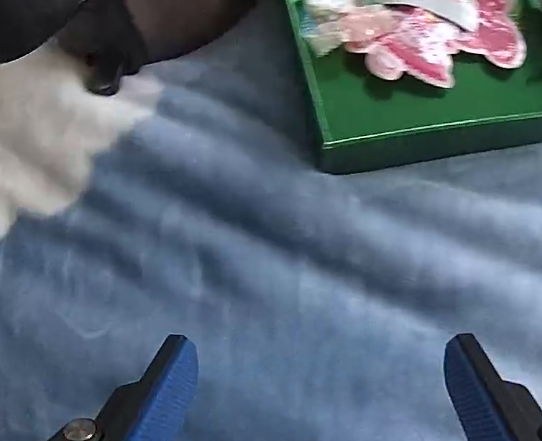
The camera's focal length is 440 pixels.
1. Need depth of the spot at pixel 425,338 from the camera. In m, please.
About 0.172 m.
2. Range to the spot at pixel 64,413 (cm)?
About 16.7 cm.
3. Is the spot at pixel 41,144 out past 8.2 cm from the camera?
Yes.
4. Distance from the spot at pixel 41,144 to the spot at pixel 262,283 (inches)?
About 5.2 in.
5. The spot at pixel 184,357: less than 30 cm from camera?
Yes.
